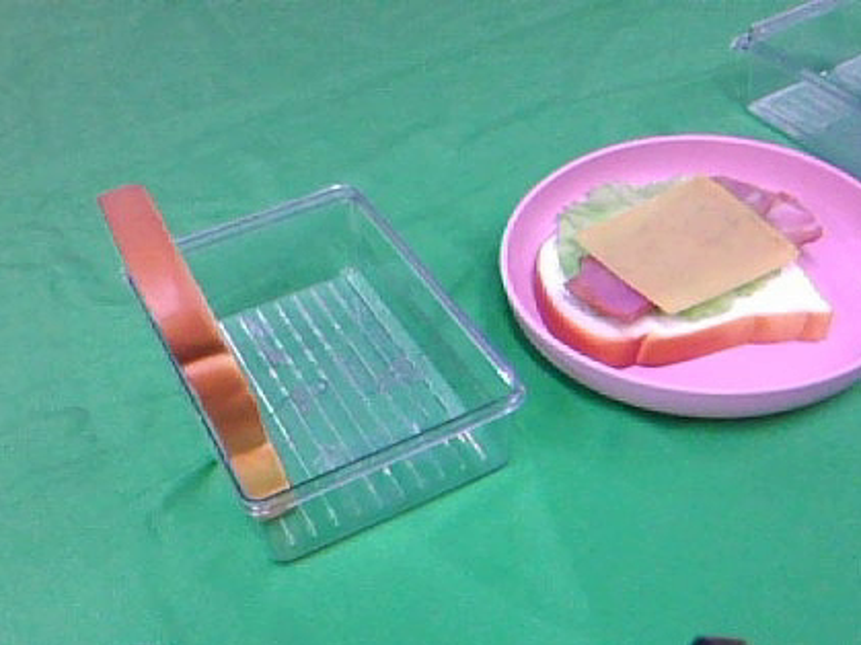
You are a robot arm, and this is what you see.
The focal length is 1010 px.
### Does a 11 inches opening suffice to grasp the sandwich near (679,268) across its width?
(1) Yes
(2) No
1

